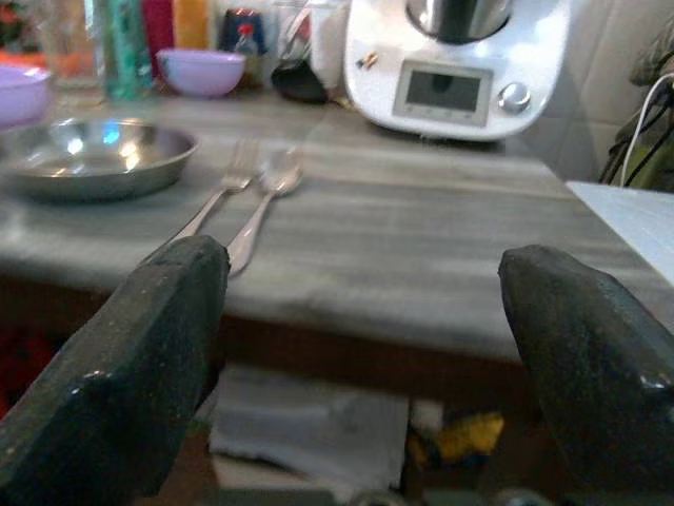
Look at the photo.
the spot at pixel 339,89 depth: 0.785 m
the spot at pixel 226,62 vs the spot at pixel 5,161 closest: the spot at pixel 5,161
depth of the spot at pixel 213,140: 0.479 m
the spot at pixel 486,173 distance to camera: 0.467 m
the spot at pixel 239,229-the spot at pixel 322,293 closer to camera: the spot at pixel 322,293
